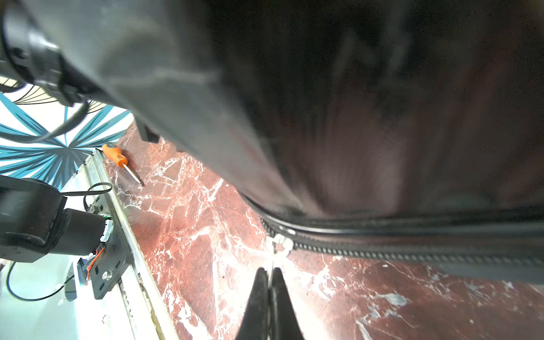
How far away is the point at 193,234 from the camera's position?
258 millimetres

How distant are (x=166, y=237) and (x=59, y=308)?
24.0 centimetres

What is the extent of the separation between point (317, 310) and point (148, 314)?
0.216m

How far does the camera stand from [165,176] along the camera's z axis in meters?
0.339

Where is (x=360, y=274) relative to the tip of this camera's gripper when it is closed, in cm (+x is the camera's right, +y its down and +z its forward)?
(7.7, 3.3, 6.4)

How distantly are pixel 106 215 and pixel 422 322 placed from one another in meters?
0.467

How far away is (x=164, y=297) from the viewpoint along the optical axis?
24.0 centimetres

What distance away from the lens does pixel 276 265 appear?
193 millimetres

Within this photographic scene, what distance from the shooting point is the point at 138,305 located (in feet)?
0.835

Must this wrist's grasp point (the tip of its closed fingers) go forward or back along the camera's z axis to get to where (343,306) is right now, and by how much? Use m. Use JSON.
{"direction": "forward", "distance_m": 0.061}

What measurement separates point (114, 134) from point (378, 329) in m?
0.705

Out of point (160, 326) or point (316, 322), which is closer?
point (316, 322)

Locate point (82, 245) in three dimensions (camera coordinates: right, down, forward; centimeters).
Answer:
(-28.9, 11.4, 29.8)

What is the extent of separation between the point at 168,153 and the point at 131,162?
4.80 inches

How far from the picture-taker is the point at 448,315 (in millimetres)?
130

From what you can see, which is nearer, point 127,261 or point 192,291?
point 192,291

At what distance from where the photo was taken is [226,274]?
214mm

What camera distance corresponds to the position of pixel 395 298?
0.473ft

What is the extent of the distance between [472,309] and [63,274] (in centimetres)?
57.3

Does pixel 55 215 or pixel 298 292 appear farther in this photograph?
pixel 55 215

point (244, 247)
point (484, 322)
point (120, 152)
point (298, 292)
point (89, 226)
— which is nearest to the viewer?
point (484, 322)

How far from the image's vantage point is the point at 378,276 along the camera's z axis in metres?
0.154

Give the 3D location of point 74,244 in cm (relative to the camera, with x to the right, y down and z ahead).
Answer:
(-29.3, 10.9, 28.9)

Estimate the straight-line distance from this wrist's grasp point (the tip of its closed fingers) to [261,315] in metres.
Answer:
0.030

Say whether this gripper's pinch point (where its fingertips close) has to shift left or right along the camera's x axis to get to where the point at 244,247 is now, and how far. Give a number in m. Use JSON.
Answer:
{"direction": "left", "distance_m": 0.027}

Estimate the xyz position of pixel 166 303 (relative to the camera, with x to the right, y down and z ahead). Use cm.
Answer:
(-12.5, 15.6, 23.6)

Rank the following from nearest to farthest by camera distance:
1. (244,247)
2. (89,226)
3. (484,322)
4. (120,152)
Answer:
1. (484,322)
2. (244,247)
3. (89,226)
4. (120,152)
